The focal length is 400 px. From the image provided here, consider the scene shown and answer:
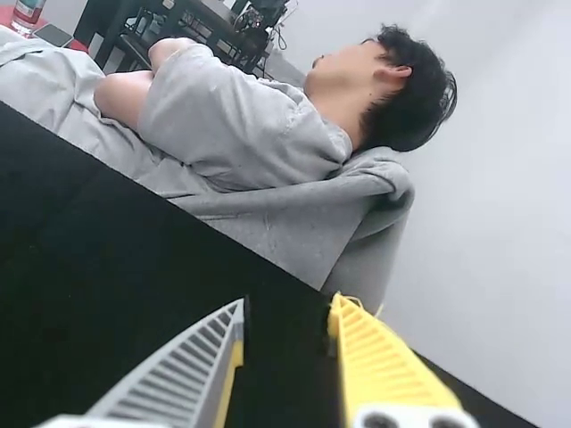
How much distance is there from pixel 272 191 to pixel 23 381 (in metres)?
0.304

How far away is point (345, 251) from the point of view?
0.561 meters

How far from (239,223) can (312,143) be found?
0.131m

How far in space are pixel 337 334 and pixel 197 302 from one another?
25.5 centimetres

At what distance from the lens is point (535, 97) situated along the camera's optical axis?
107.5 cm

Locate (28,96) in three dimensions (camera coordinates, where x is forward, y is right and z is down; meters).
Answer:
(0.529, -0.323, -0.148)

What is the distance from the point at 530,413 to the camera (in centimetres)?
71.5

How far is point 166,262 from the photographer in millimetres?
361

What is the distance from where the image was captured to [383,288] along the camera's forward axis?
0.576 m

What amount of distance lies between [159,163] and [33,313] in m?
0.286

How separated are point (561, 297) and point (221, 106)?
2.446 feet

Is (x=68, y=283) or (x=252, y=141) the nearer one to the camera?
(x=68, y=283)

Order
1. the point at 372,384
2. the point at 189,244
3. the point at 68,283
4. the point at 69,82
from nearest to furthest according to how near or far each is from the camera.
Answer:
the point at 372,384 < the point at 68,283 < the point at 189,244 < the point at 69,82

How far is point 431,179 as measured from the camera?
4.109 feet

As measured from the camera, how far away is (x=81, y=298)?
0.935ft

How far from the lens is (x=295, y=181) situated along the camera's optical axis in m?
0.479

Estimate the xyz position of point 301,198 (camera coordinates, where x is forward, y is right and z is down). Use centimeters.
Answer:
(46.6, 2.8, -1.4)

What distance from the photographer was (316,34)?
1.925 m

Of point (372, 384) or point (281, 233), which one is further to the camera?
point (281, 233)

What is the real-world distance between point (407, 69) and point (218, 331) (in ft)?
1.983

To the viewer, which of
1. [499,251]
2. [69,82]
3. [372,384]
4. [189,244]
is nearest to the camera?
[372,384]

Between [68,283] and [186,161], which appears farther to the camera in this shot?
[186,161]

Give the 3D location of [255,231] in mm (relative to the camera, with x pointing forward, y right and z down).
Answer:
(499, -26, 26)
